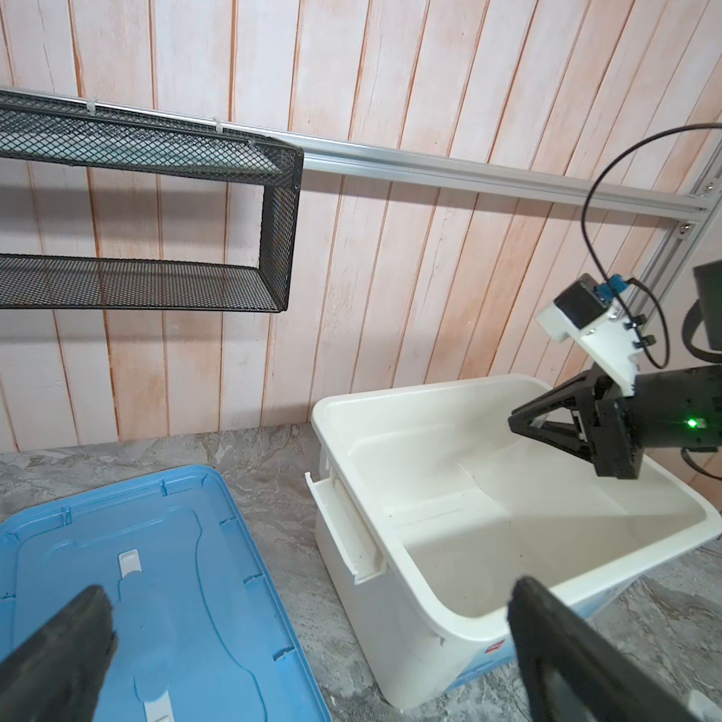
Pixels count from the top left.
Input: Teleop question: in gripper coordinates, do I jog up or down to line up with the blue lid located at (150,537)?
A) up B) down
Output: B
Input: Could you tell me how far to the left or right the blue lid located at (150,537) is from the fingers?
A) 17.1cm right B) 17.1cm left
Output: B
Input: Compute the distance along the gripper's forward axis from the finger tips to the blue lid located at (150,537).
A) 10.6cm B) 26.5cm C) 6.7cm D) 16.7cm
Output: B
